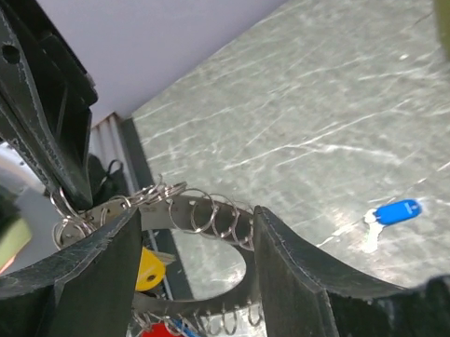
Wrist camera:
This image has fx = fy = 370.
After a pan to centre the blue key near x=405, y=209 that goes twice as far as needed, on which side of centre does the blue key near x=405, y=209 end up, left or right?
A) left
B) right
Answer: A)
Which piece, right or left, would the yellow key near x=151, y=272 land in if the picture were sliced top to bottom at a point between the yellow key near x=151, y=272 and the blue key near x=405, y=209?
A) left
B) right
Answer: A)
